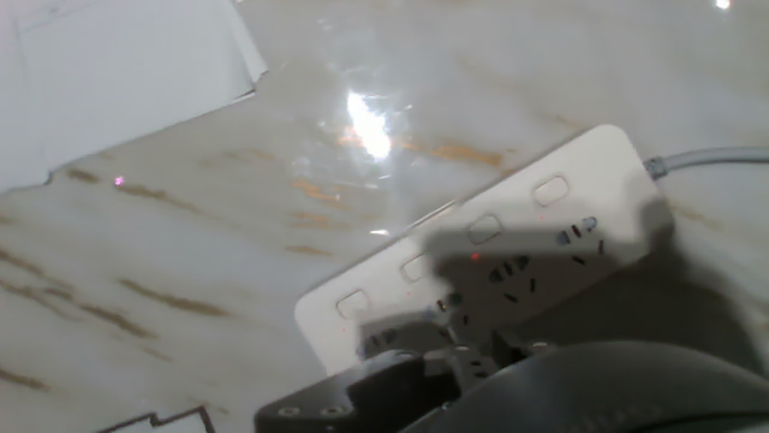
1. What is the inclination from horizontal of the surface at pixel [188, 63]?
1 deg
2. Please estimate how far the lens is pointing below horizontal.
85 deg
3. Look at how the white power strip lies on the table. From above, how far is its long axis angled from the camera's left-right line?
28 deg
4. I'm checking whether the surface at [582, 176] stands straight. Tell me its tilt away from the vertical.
89 deg
